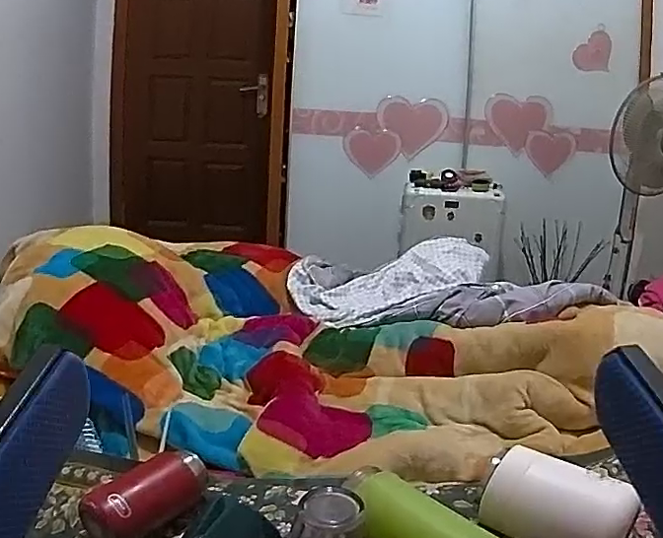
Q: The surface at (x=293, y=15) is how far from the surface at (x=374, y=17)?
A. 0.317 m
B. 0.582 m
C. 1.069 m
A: A
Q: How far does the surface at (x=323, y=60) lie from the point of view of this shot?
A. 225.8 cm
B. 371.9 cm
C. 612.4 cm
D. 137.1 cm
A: A
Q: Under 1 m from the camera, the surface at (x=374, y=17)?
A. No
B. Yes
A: A
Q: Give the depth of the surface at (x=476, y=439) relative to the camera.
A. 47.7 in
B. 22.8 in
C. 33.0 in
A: C
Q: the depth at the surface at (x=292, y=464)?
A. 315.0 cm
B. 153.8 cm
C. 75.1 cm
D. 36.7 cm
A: C
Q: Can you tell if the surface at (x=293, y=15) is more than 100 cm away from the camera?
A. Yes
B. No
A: A
